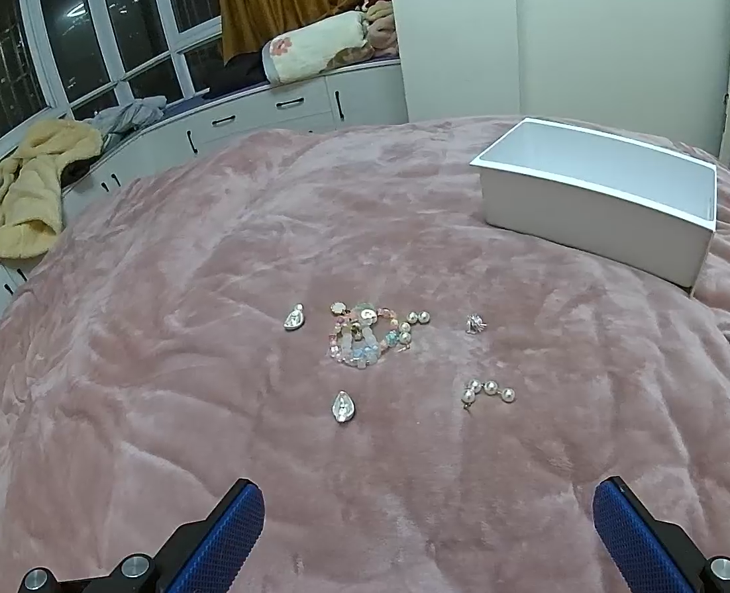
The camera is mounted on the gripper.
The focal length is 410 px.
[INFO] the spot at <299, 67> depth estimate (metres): 1.511
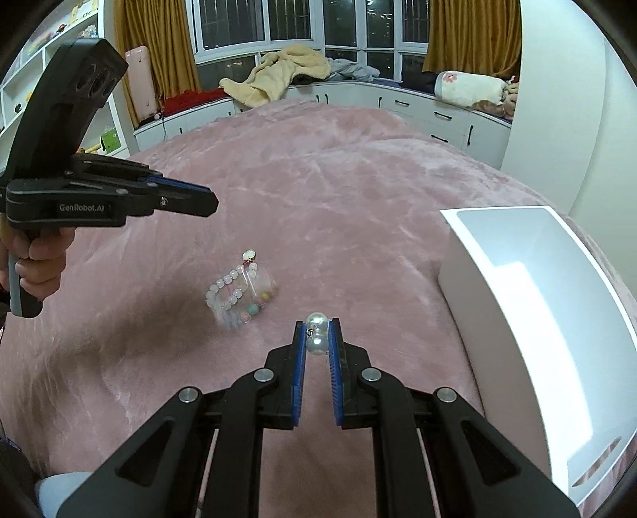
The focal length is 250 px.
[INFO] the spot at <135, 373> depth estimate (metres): 0.199
